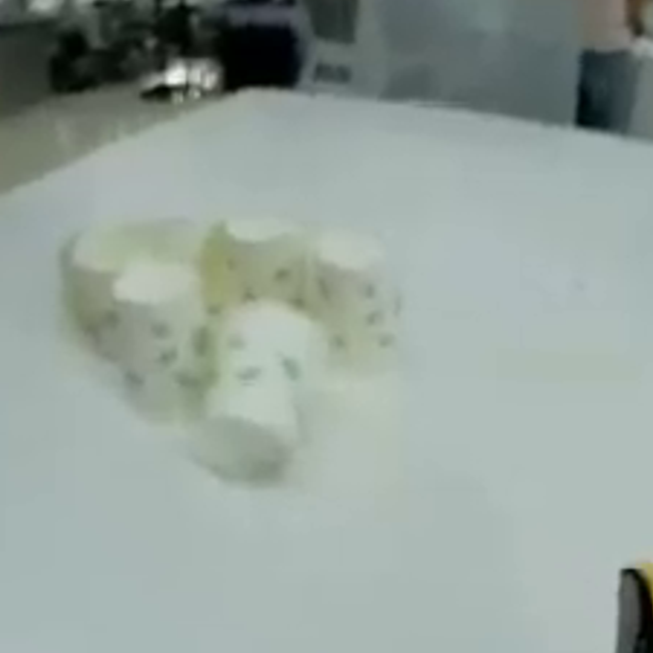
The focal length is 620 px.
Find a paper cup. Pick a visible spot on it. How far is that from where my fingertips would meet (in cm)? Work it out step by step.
Where the fingertips would meet: at (303, 551), depth ≈ 12.8 cm
Paper cup: at (161, 326), depth ≈ 36.1 cm
Ahead = object depth - fingertip depth = 36.1 - 12.8 = 23.3 cm
Right of the fingertips ≈ -6.5 cm
Down from the fingertips ≈ -4.0 cm
Straight-line distance = sqrt(ahead^2 + right^2 + down^2) = sqrt(23.3^2 + (-6.5)^2 + (-4.0)^2) = 24.5 cm
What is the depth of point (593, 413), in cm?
36.1
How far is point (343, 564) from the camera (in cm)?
28.6
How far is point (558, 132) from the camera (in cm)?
95.4
